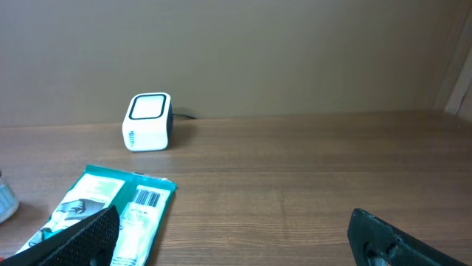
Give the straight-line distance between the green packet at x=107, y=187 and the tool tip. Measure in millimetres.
320 mm.
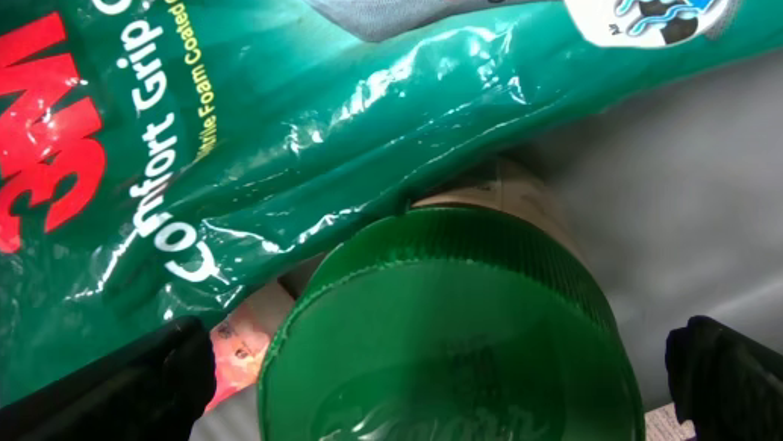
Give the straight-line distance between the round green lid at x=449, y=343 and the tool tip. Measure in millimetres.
21 mm.
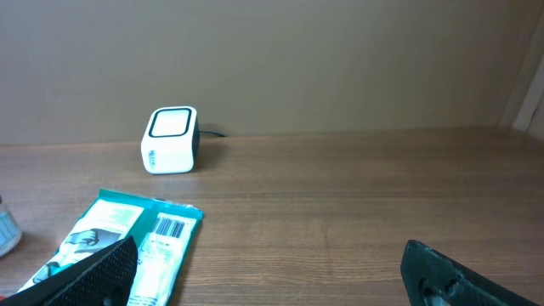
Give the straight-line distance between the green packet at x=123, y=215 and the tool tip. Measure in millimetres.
318 mm.
